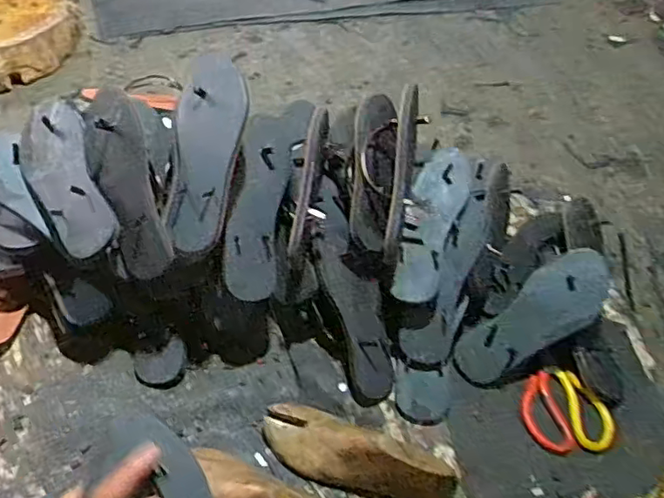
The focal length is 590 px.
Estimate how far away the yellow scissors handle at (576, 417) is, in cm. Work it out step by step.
Edges: (570, 371), (599, 452)
Real size: about 11.7 cm
Size in pixels = sqrt((599 - 570)^2 + (452 - 371)^2) = 86 px
Distance from the camera = focal length * real size / size in pixels = 590 * 11.7 / 86 = 80.3 cm
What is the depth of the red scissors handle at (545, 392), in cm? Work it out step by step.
Edges: (531, 375), (563, 455)
Real size: about 11.7 cm
Size in pixels = sqrt((563 - 531)^2 + (455 - 375)^2) = 86 px
Distance from the camera = focal length * real size / size in pixels = 590 * 11.7 / 86 = 80.3 cm
